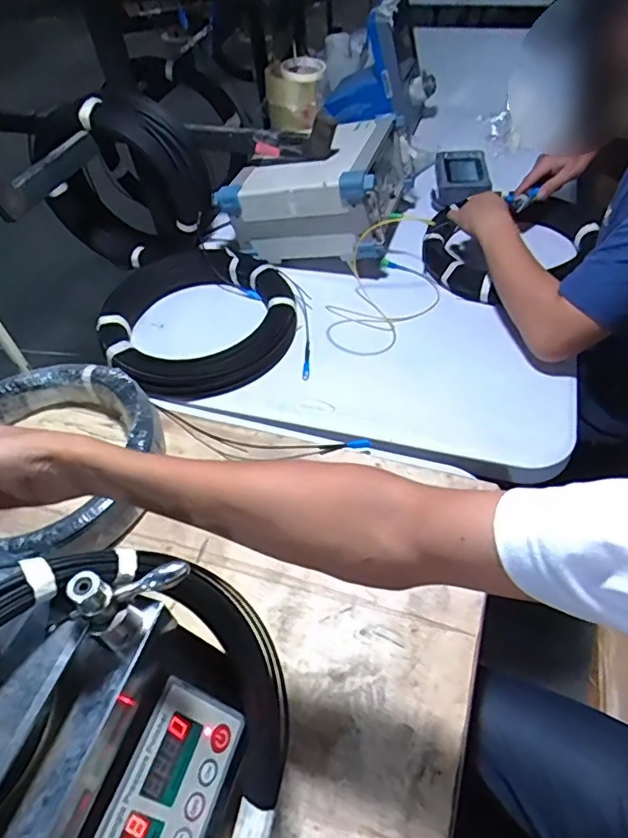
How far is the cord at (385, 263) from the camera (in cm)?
92.9
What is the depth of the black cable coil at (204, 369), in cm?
93.7
